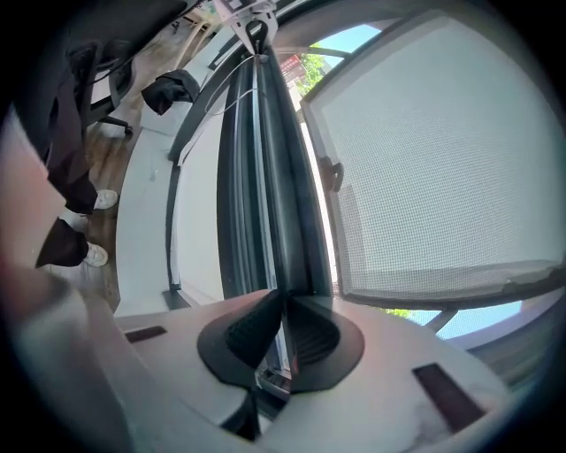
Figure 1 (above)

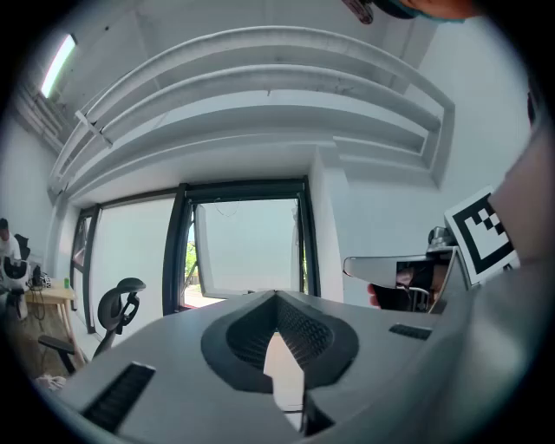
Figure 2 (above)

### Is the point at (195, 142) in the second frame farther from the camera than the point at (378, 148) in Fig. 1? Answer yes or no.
yes

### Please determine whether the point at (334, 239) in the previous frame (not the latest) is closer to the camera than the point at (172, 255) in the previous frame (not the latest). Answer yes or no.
yes

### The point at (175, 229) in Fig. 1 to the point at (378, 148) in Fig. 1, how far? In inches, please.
39.9 inches

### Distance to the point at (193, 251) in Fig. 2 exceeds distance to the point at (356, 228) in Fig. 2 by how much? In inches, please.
16.0 inches

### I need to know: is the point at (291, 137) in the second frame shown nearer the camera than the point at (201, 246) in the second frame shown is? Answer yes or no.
yes

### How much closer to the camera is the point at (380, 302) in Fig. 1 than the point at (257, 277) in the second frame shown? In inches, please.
26.9 inches

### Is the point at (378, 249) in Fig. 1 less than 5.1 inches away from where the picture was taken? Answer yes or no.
no

